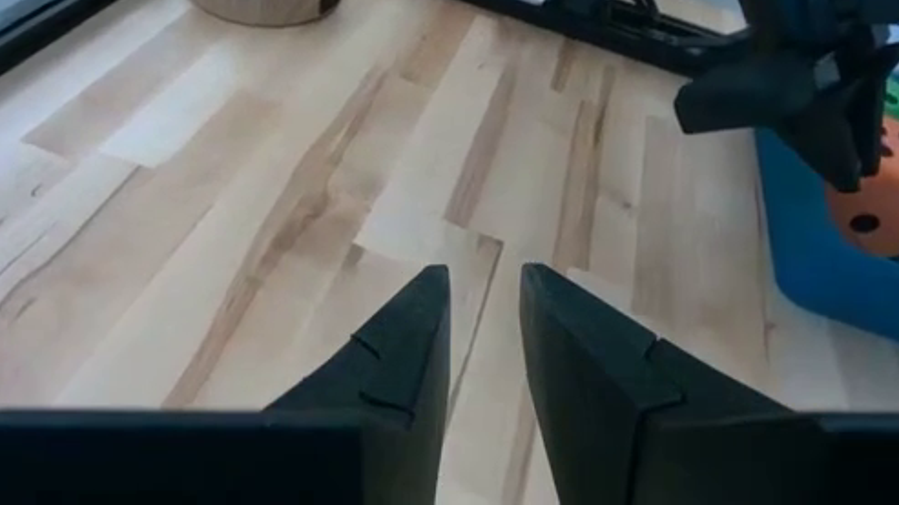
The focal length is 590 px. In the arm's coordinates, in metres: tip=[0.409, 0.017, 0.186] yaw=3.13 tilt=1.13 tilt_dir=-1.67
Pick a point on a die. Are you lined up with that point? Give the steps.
Die: pixel (890, 216)
Where the gripper would land if it went straight down: below the picture
Error right in the picture ≈ 0.326 m
Error up in the picture ≈ 0.197 m
Picture right, in the arm's axes = (cos(yaw), sin(yaw)) = (cos(3.13), sin(3.13)) = (-1.000, 0.012)
Picture up, in the arm's axes = (-sin(yaw), cos(yaw)) = (-0.012, -1.000)
Move = error right · picture right + error up · picture up = 0.326 · (-1.000, 0.012) + 0.197 · (-0.012, -1.000) = (-0.328, -0.193) m
New position = tip + move = (0.409, 0.017) + (-0.328, -0.193) = (0.081, -0.176) m
Length of the move = √((-0.328)² + (-0.193)²) = 0.381 m
Lined up (within 0.02 m)? 0.381 ≥ 0.02, so no
